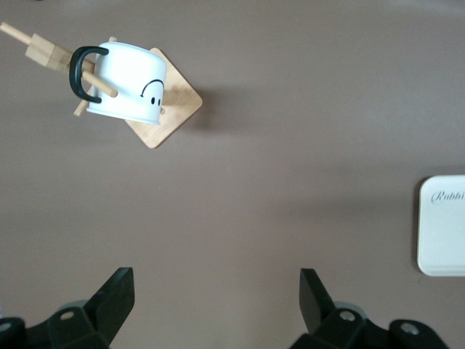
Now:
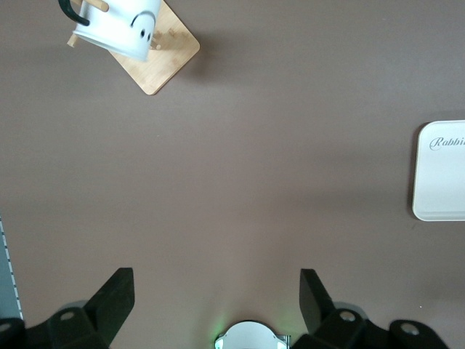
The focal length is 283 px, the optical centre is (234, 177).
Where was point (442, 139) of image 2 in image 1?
[443, 193]
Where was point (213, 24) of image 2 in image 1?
[215, 81]
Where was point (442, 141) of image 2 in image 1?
[444, 195]
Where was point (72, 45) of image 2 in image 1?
[78, 114]
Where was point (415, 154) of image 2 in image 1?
[417, 207]
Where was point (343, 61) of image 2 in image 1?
[343, 117]
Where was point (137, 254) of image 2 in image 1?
[135, 307]
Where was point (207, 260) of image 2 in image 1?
[207, 315]
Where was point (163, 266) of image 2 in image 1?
[162, 321]
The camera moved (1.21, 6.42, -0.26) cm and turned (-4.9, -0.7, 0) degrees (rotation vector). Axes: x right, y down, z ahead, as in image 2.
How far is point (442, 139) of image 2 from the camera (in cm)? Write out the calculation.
In image 1: (443, 193)
Lens distortion: small
Without the rotation = (443, 193) rotated by (4.9, 0.7, 0) degrees = (448, 169)
Disparity in y = 169 - 139 = 30 px
Pixels from centre = 169 - 177 = -8 px
Depth = (focal length · move down - pixels from centre · move ahead) / disparity = (283 · 6.42 - (-8) · (-0.26)) / 30 = (1816.86 - 2.08) / 30 = 1814.78 / 30 = 60.5 cm
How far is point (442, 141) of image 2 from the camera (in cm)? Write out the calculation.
In image 1: (444, 195)
Lens distortion: small
Without the rotation = (444, 195) rotated by (4.9, 0.7, 0) degrees = (449, 171)
Disparity in y = 171 - 141 = 30 px
Pixels from centre = 171 - 177 = -6 px
Depth = (focal length · move down - pixels from centre · move ahead) / disparity = (283 · 6.42 - (-6) · (-0.26)) / 30 = (1816.86 - 1.56) / 30 = 1815.3 / 30 = 60.5 cm
